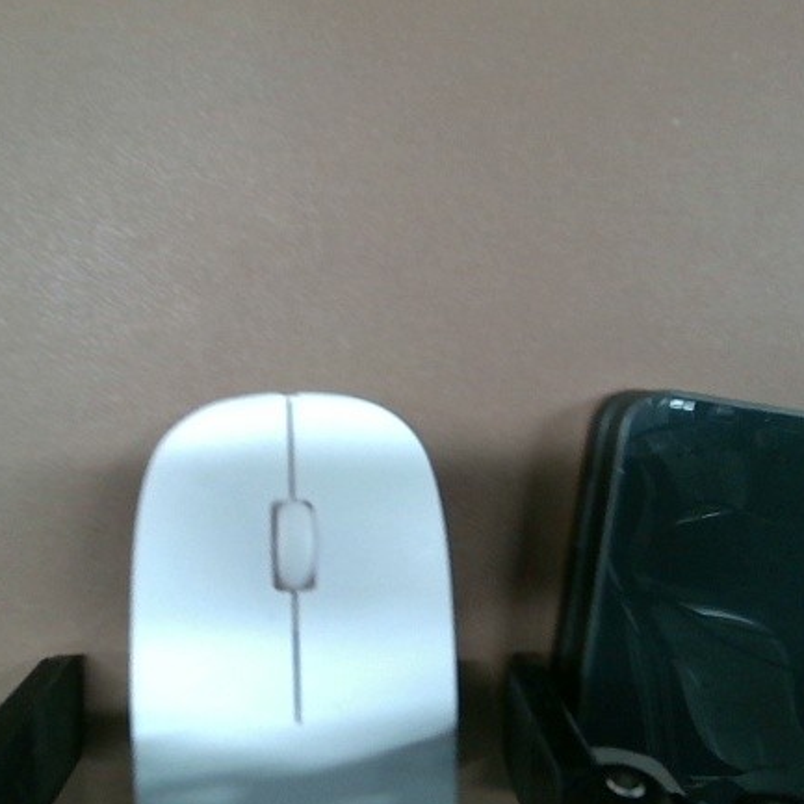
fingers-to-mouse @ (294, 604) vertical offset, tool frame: up: 3.1 cm
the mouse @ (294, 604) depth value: 12.6 cm
